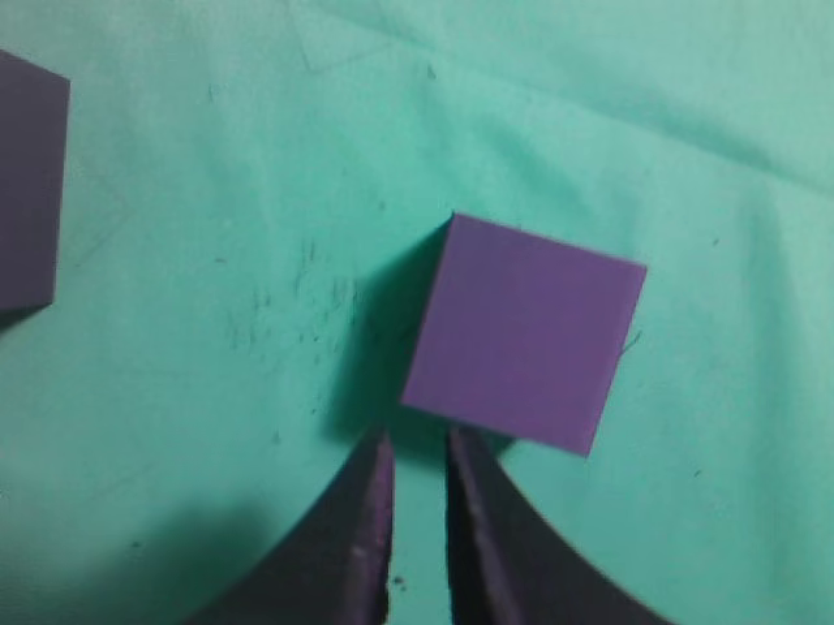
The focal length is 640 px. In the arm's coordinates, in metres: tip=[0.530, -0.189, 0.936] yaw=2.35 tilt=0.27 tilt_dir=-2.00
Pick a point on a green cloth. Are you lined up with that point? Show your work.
Green cloth: at (262, 156)
Spot straight below the gripper: (430, 345)
Offset right in the image: about -0.062 m
Offset up in the image: about 0.053 m
Image right, in the arm's axes = (cos(yaw), sin(yaw)) = (cos(2.35), sin(2.35)) = (-0.703, 0.711)
Image up, in the arm's axes = (-sin(yaw), cos(yaw)) = (-0.711, -0.703)
Move = offset right * image right + offset up * image up = -0.062 * (-0.703, 0.711) + 0.053 * (-0.711, -0.703) = (0.006, -0.081) m
New position = tip + move = (0.530, -0.189) + (0.006, -0.081) = (0.536, -0.270) m
Distance to move = sqrt(0.006^2 + (-0.081)^2) = 0.081 m
Lined up (within 0.02 m)? 0.081 >= 0.02, so no
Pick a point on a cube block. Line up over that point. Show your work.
Cube block: at (524, 333)
Spot straight below the gripper: (430, 345)
Offset right in the image: about 0.026 m
Offset up in the image: about 0.004 m
Image right, in the arm's axes = (cos(yaw), sin(yaw)) = (cos(2.35), sin(2.35)) = (-0.703, 0.711)
Image up, in the arm's axes = (-sin(yaw), cos(yaw)) = (-0.711, -0.703)
Move = offset right * image right + offset up * image up = 0.026 * (-0.703, 0.711) + 0.004 * (-0.711, -0.703) = (-0.021, 0.016) m
New position = tip + move = (0.530, -0.189) + (-0.021, 0.016) = (0.509, -0.173) m
Distance to move = sqrt((-0.021)^2 + 0.016^2) = 0.026 m
Lined up already (within 0.02 m)? 0.026 >= 0.02, so no
